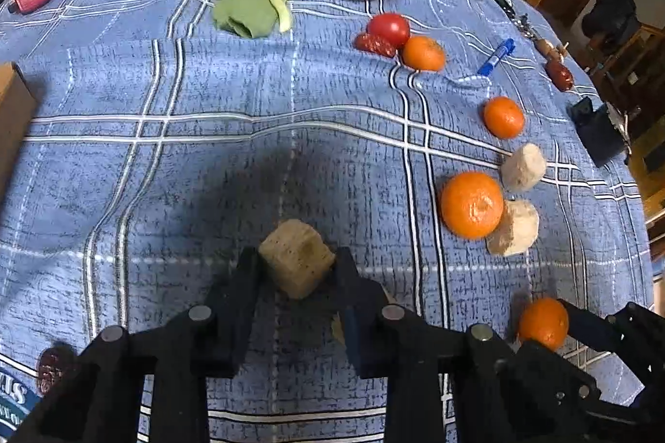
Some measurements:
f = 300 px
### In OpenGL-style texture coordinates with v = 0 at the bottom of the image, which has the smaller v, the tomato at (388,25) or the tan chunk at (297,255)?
the tan chunk

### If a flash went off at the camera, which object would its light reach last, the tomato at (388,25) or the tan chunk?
the tomato

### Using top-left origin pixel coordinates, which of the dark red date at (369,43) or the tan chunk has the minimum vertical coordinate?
the dark red date

